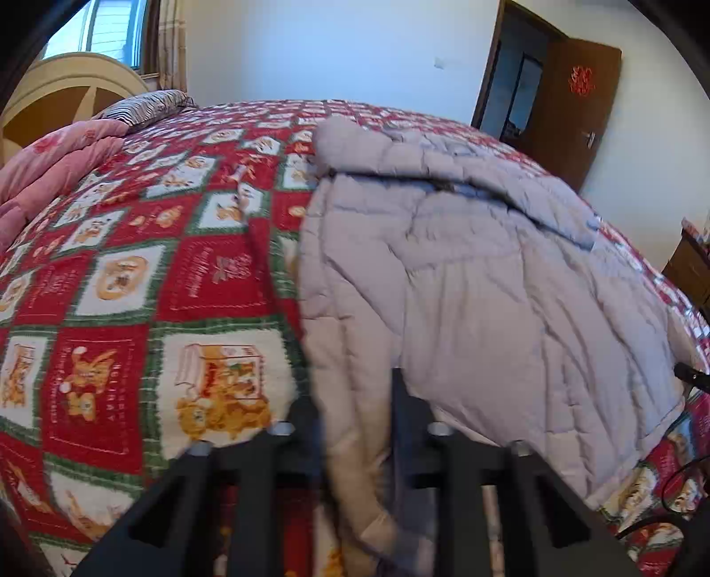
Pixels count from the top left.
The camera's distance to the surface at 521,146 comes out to 211.4 centimeters.
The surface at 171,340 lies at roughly 12.5 centimeters from the camera.
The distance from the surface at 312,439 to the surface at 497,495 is 6.3 centimeters.
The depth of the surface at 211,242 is 18.3 centimeters.
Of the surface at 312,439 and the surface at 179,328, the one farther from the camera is the surface at 179,328.
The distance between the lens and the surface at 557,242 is 21.8 centimeters.
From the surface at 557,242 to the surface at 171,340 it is 32.7 centimeters.
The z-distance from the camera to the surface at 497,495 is 6.0 centimeters.
